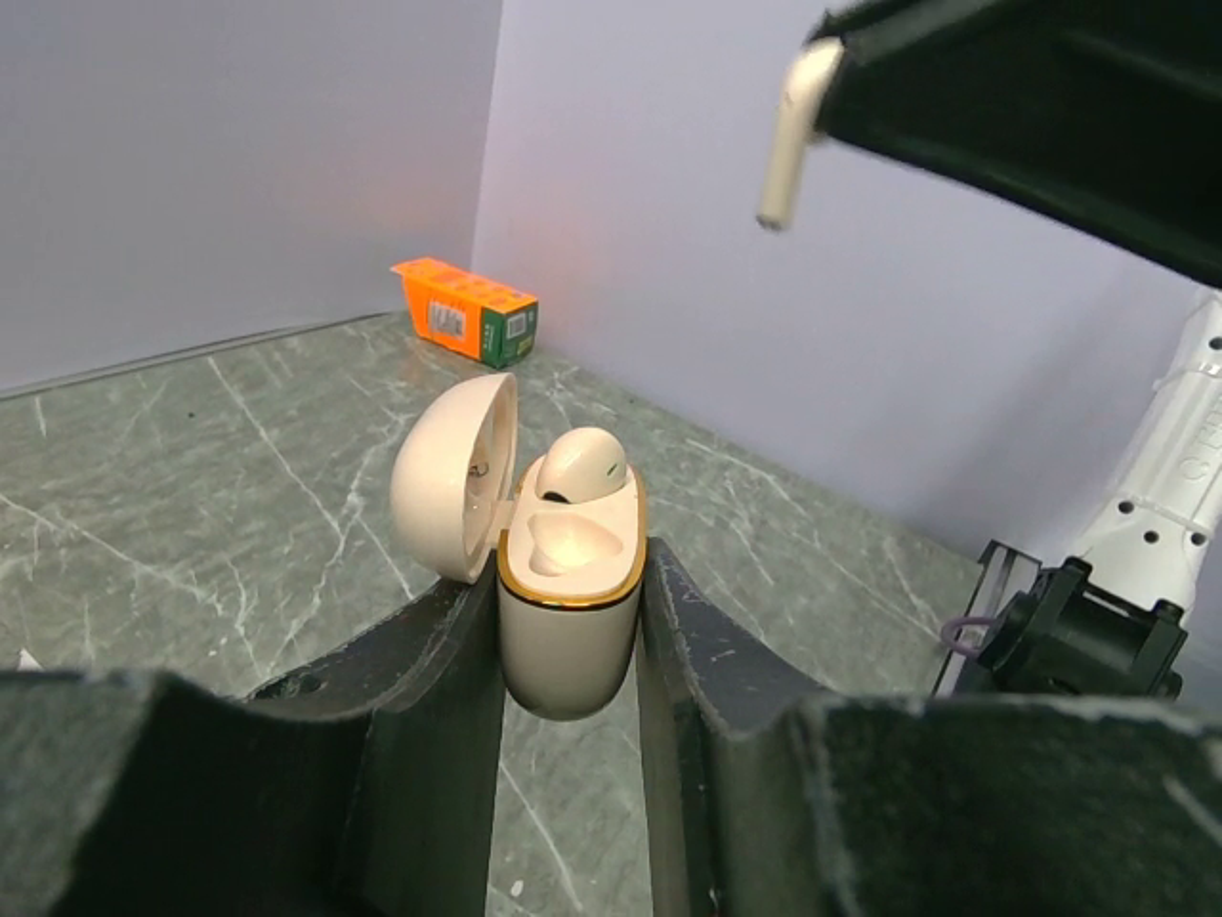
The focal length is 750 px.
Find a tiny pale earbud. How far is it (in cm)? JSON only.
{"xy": [583, 469], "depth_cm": 12.9}
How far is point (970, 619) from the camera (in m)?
0.61
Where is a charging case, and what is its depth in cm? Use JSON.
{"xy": [569, 558], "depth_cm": 11.3}
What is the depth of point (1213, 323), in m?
0.41
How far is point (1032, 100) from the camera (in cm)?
11.7
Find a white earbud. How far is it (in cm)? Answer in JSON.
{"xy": [808, 77], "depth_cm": 12.3}
